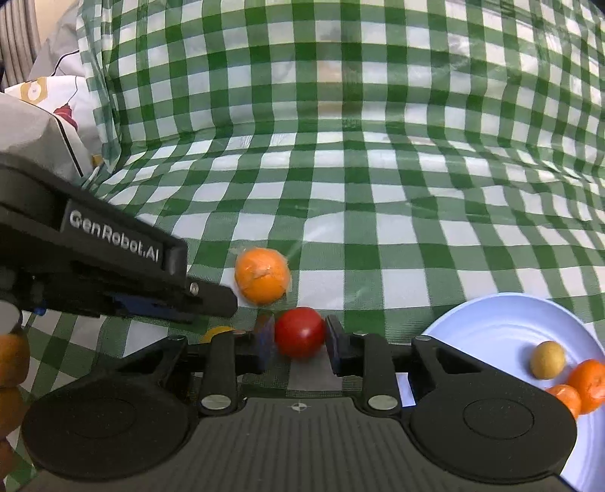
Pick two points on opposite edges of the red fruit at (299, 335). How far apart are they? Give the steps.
Physical span ≈ 2.6 cm
Edge pixels: (298, 307), (301, 358)
Span in pixels = √((301 − 298)² + (358 − 307)²) = 51 px
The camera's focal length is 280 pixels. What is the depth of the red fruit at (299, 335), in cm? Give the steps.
Depth = focal length × physical span / span in pixels = 280 × 2.6 / 51 = 14.3 cm
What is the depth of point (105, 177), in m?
0.334
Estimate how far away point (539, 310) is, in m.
0.142
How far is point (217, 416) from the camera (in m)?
0.053
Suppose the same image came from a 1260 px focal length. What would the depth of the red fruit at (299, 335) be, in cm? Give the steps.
Depth = focal length × physical span / span in pixels = 1260 × 2.6 / 51 = 64.2 cm
